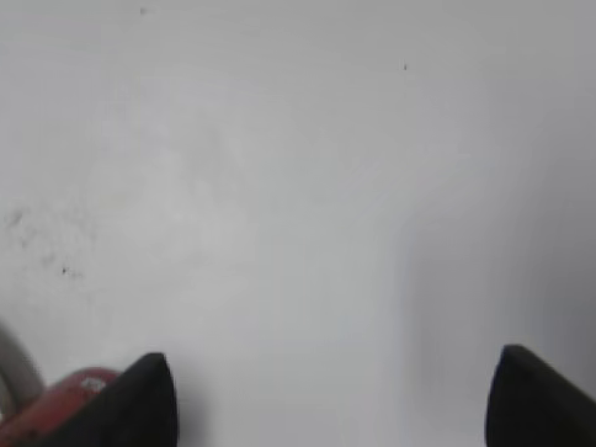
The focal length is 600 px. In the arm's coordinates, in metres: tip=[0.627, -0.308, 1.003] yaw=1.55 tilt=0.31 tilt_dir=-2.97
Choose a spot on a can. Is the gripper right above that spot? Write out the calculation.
Can: at (16, 434)
Spot straight below the gripper: (351, 273)
Error right in the picture ≈ -0.139 m
Error up in the picture ≈ -0.057 m
Picture right, in the arm's axes = (cos(yaw), sin(yaw)) = (cos(1.55), sin(1.55)) = (0.021, 1.000)
Picture up, in the arm's axes = (-sin(yaw), cos(yaw)) = (-1.000, 0.021)
Move = error right × picture right + error up × picture up = -0.139 × (0.021, 1.000) + (-0.057) × (-1.000, 0.021) = (0.054, -0.140) m
New position = tip + move = (0.627, -0.308) + (0.054, -0.140) = (0.681, -0.448) m
Distance to move = √(0.054² + (-0.140)²) = 0.150 m
Lined up (within 0.02 m)? 0.150 ≥ 0.02, so no
